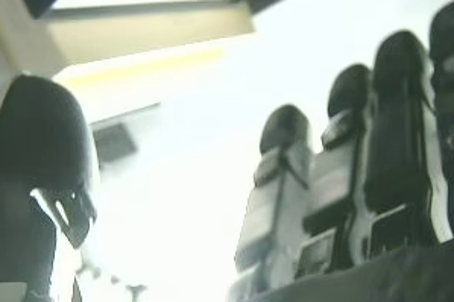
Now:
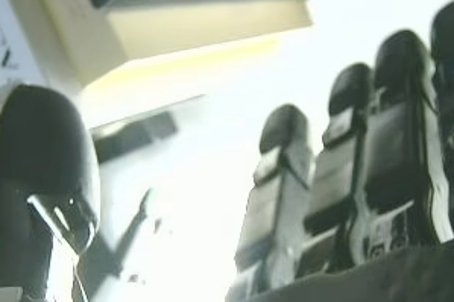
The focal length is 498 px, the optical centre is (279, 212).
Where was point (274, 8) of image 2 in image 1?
[216, 17]
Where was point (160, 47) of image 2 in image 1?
[100, 54]
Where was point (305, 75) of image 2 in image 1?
[264, 83]
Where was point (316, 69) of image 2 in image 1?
[274, 77]
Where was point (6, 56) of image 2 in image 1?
out of view
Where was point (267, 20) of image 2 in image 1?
[209, 28]
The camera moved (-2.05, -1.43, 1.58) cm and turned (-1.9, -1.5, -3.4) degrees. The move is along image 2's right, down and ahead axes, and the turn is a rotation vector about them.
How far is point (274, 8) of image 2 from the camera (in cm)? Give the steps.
In image 1: (216, 17)
Lens distortion: small
Without the rotation = (216, 17) rotated by (1.9, 1.5, 3.4) degrees = (241, -5)
Parallax in x = 241 - 274 = -33 px
Pixels from centre = 241 - 279 = -38 px
Depth = (focal length * move right - pixels from centre * move ahead) / parallax = (498 * (-2.05) - (-38) * 1.58) / (-33) = (-1020.9 - (-60.04)) / (-33) = -960.86 / (-33) = 29.1 cm
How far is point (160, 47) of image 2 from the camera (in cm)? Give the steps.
In image 1: (100, 54)
Lens distortion: small
Without the rotation = (100, 54) rotated by (1.9, 1.5, 3.4) degrees = (123, 27)
Parallax in x = 123 - 160 = -37 px
Pixels from centre = 123 - 279 = -156 px
Depth = (focal length * move right - pixels from centre * move ahead) / parallax = (498 * (-2.05) - (-156) * 1.58) / (-37) = (-1020.9 - (-246.48)) / (-37) = -774.42 / (-37) = 20.9 cm
